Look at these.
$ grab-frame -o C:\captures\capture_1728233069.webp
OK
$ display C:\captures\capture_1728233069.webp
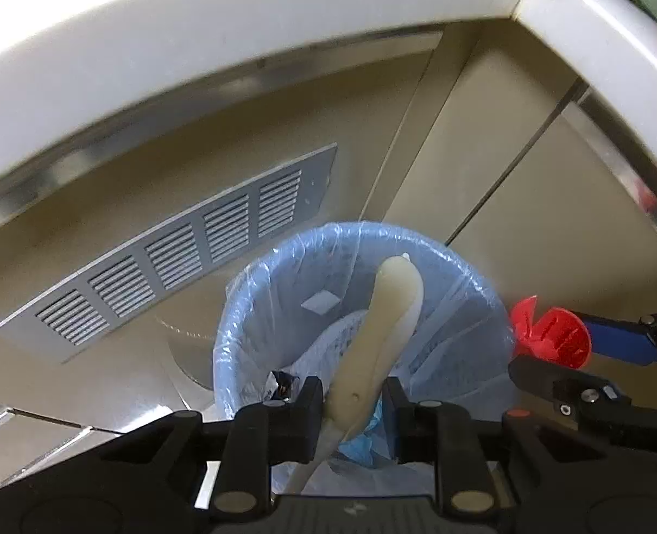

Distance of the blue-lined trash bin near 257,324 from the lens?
12.4 inches

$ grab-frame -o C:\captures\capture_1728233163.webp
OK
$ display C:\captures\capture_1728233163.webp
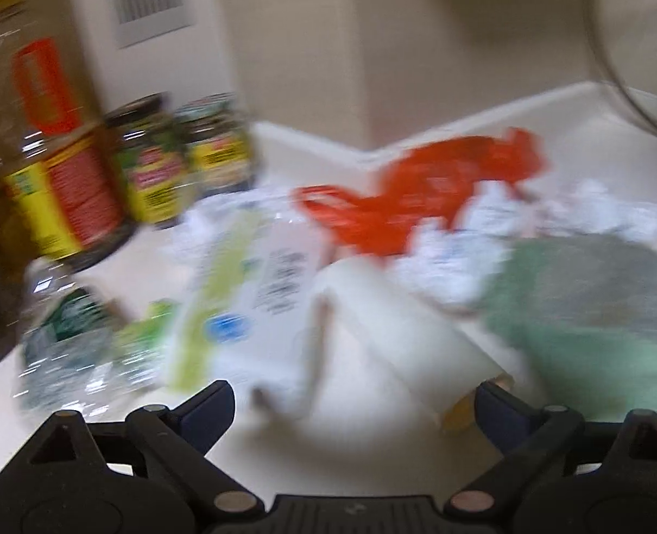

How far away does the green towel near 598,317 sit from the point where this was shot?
5.7 inches

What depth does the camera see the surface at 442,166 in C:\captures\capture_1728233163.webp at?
9.4 inches

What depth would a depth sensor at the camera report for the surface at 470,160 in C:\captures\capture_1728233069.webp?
11.3 inches

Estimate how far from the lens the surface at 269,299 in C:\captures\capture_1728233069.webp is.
12.8 inches

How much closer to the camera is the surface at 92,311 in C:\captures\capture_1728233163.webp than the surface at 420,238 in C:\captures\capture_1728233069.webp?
4.0 inches

